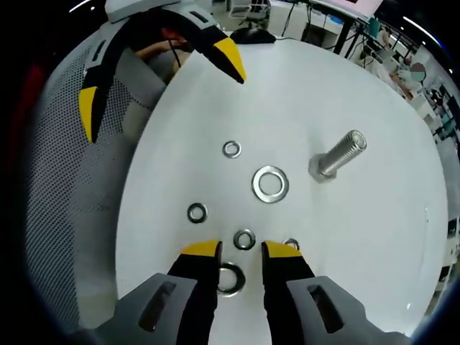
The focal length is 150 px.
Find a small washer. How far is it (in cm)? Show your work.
Pixel: (246, 231)
Edge pixels: (233, 239), (255, 239)
Span in the image = 255 - 233 = 22 px
Real span ≈ 1.9 cm
Depth = focal length × real span / span in the image = 150 × 1.9 / 22 = 13.0 cm
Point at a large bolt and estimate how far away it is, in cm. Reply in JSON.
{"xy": [325, 164], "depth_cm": 12.6}
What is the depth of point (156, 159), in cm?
15.2
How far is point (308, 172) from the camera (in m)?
0.15
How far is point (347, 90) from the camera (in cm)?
20.1
